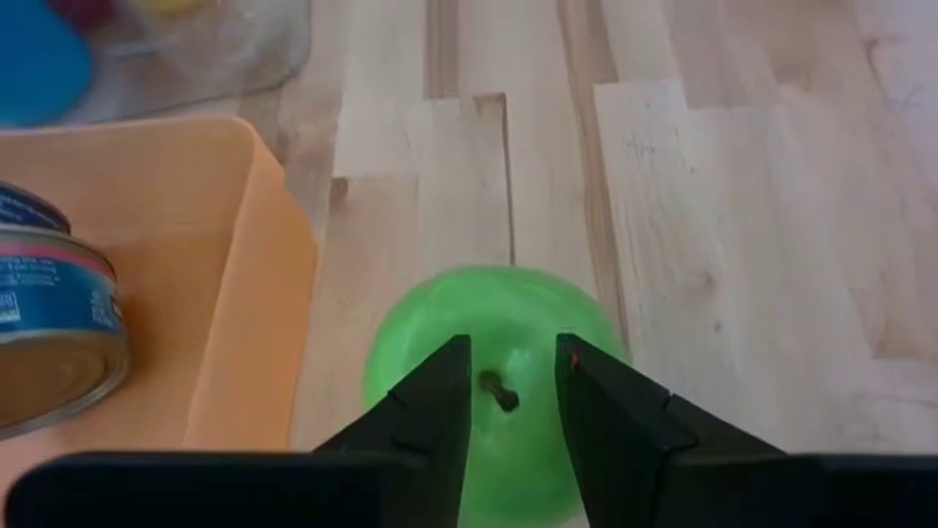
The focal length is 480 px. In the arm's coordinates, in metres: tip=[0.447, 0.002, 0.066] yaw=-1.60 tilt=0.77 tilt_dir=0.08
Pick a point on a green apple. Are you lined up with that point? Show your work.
Green apple: at (513, 307)
Spot straight below the gripper: (517, 359)
Gap right in the image: about 0.000 m
Gap up in the image: about 0.014 m
Image right, in the arm's axes = (cos(yaw), sin(yaw)) = (cos(-1.60), sin(-1.60)) = (-0.029, -1.000)
Image up, in the arm's axes = (-sin(yaw), cos(yaw)) = (1.000, -0.029)
Move = gap right * image right + gap up * image up = 0.000 * (-0.029, -1.000) + 0.014 * (1.000, -0.029) = (0.014, 0.000) m
Goal = tip + move = (0.447, 0.002) + (0.014, 0.000) = (0.461, 0.002) m
Distance to move = sqrt(0.014^2 + 0.000^2) = 0.014 m
Lined up (within 0.02 m)? 0.014 < 0.02, so yes
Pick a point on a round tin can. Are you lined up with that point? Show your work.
Round tin can: at (63, 336)
Spot straight below the gripper: (517, 359)
Gap right in the image: about -0.149 m
Gap up in the image: about 0.015 m
Image right, in the arm's axes = (cos(yaw), sin(yaw)) = (cos(-1.60), sin(-1.60)) = (-0.029, -1.000)
Image up, in the arm's axes = (-sin(yaw), cos(yaw)) = (1.000, -0.029)
Move = gap right * image right + gap up * image up = -0.149 * (-0.029, -1.000) + 0.015 * (1.000, -0.029) = (0.019, 0.149) m
Goal = tip + move = (0.447, 0.002) + (0.019, 0.149) = (0.466, 0.151) m
Distance to move = sqrt(0.019^2 + 0.149^2) = 0.150 m
Lined up (within 0.02 m)? 0.150 >= 0.02, so no
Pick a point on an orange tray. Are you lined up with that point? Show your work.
Orange tray: at (167, 189)
Spot straight below the gripper: (517, 359)
Gap right in the image: about -0.148 m
Gap up in the image: about 0.085 m
Image right, in the arm's axes = (cos(yaw), sin(yaw)) = (cos(-1.60), sin(-1.60)) = (-0.029, -1.000)
Image up, in the arm's axes = (-sin(yaw), cos(yaw)) = (1.000, -0.029)
Move = gap right * image right + gap up * image up = -0.148 * (-0.029, -1.000) + 0.085 * (1.000, -0.029) = (0.089, 0.146) m
Goal = tip + move = (0.447, 0.002) + (0.089, 0.146) = (0.536, 0.148) m
Distance to move = sqrt(0.089^2 + 0.146^2) = 0.171 m
Lined up (within 0.02 m)? 0.171 >= 0.02, so no
